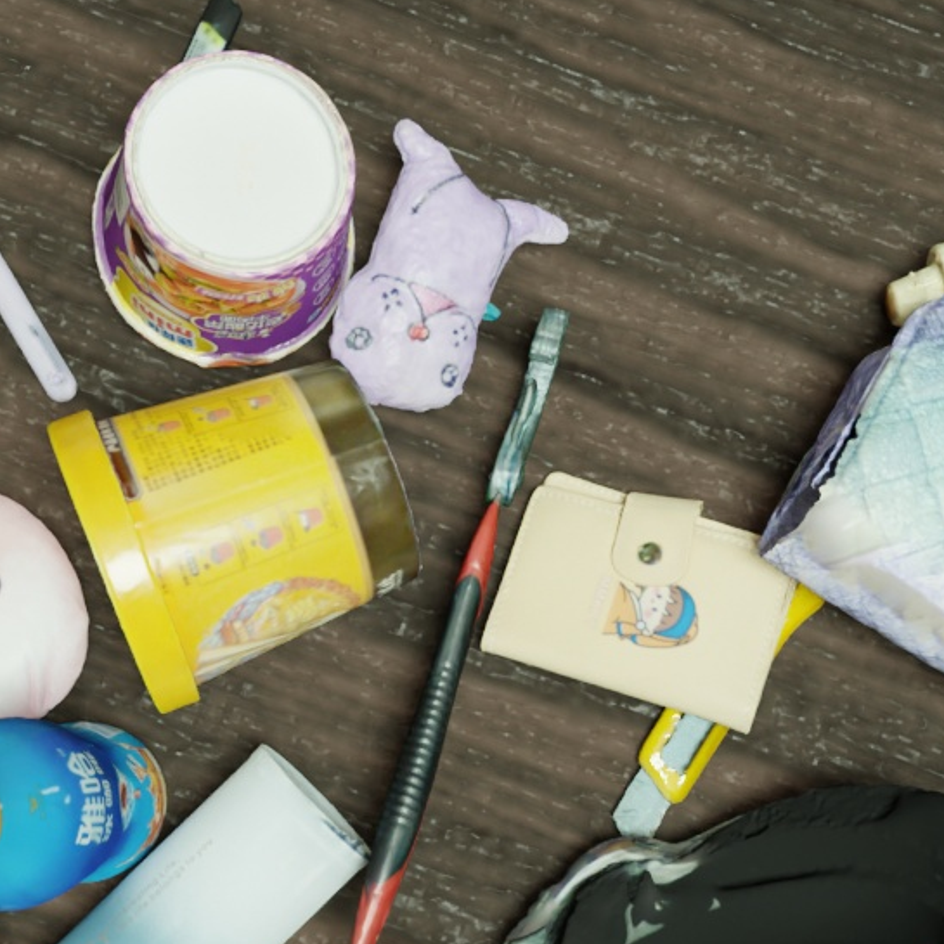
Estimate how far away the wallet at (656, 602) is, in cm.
65.1
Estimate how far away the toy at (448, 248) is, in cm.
64.5
